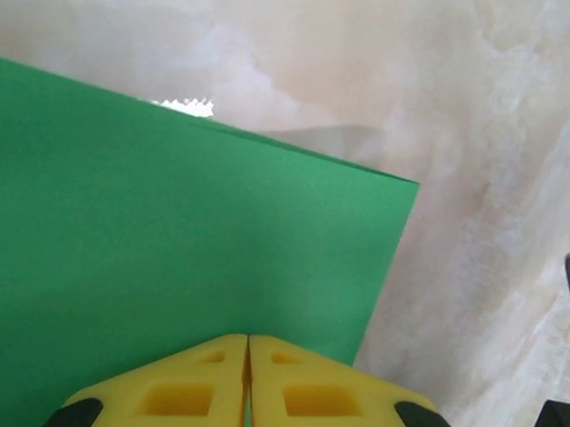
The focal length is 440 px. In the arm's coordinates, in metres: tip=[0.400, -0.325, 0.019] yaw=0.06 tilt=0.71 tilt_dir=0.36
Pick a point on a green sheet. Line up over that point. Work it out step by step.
Green sheet: at (90, 230)
Spot straight below the gripper: (245, 352)
Offset right in the image ≈ -0.031 m
Offset up in the image ≈ 0.035 m
Image right, in the arm's axes = (cos(yaw), sin(yaw)) = (cos(0.06), sin(0.06)) = (0.998, 0.060)
Image up, in the arm's axes = (-sin(yaw), cos(yaw)) = (-0.060, 0.998)
Move = offset right × image right + offset up × image up = -0.031 × (0.998, 0.060) + 0.035 × (-0.060, 0.998) = (-0.033, 0.033) m
New position = tip + move = (0.400, -0.325) + (-0.033, 0.033) = (0.367, -0.292) m
Length of the move = √((-0.033)² + 0.033²) = 0.047 m
Lined up to begin with (within 0.02 m)? 0.047 ≥ 0.02, so no
